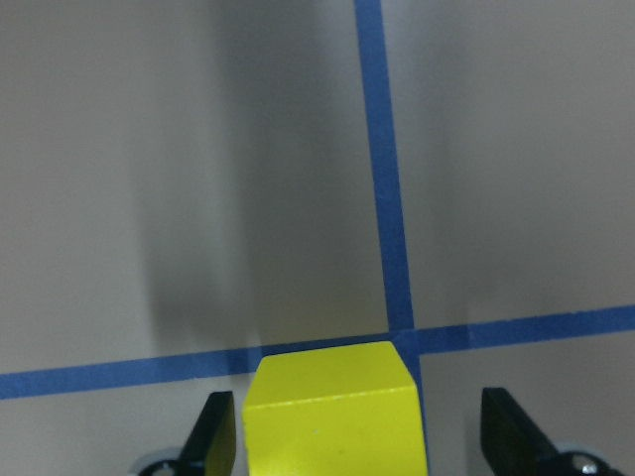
Question: Seen from the camera, which is farther off, the spot at pixel (582, 206) or the block?
Answer: The spot at pixel (582, 206) is more distant.

Question: So how far away from us is the spot at pixel (294, 50) in this picture? [cm]
Answer: It's roughly 17.2 cm from the lens.

